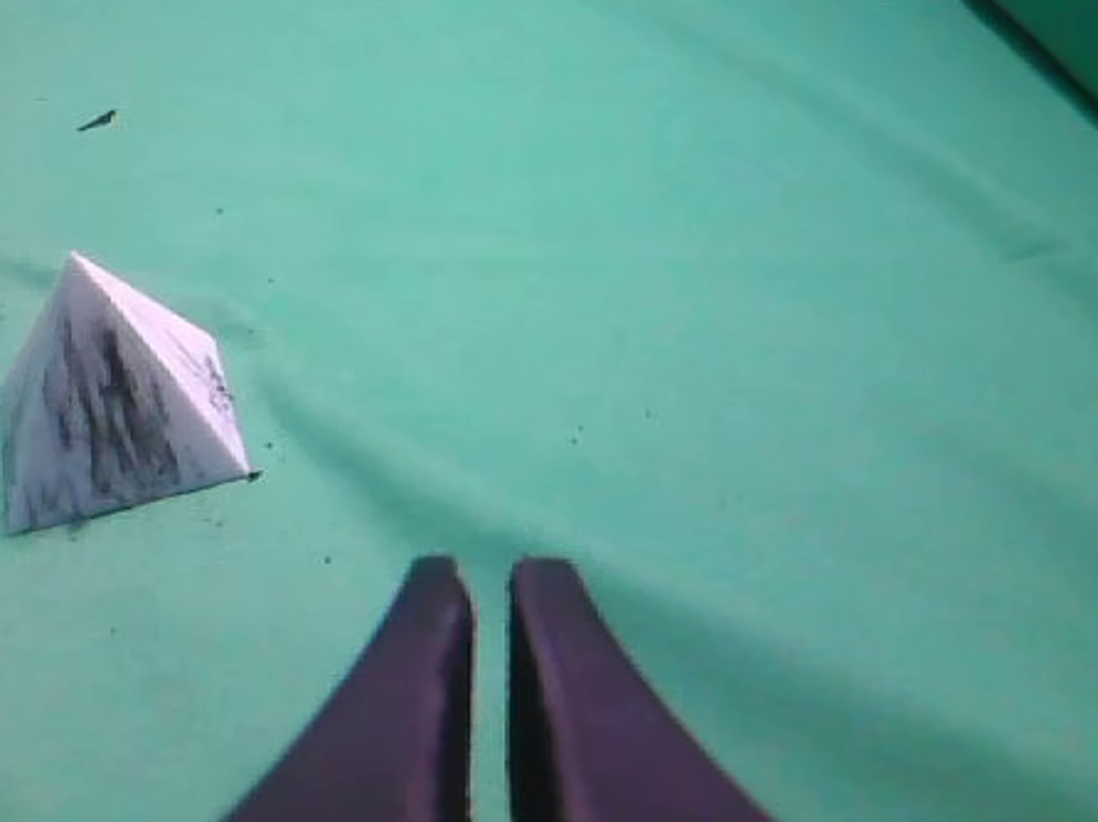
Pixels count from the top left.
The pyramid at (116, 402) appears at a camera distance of 12.3 inches.
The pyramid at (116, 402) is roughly 2.3 inches across.
